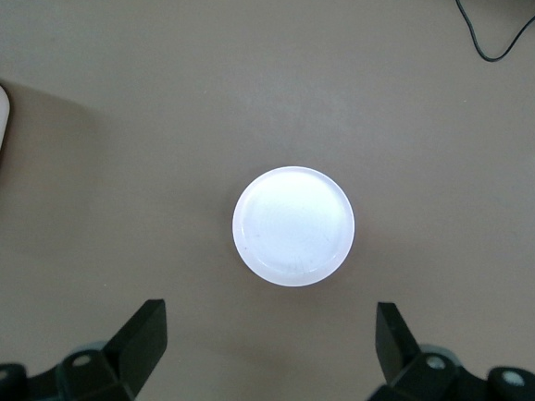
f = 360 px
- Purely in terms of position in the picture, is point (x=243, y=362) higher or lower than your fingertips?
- Lower.
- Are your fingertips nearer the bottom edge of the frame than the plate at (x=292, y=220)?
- Yes.
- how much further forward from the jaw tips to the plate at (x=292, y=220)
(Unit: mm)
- Approx. 391 mm.
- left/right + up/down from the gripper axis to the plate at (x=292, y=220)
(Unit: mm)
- Right 6 mm; down 48 mm.
